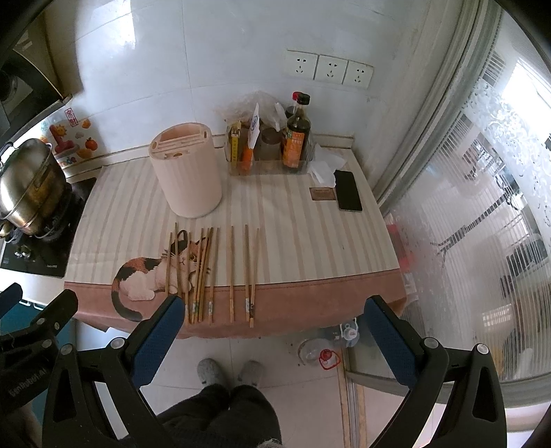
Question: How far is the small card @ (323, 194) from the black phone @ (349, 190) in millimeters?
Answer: Best guess: 91 mm.

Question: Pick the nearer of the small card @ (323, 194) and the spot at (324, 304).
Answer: The spot at (324, 304) is closer to the camera.

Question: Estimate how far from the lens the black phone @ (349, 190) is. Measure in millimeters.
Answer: It's roughly 647 mm from the lens.

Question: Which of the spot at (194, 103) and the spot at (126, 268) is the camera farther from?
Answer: Probably the spot at (194, 103).

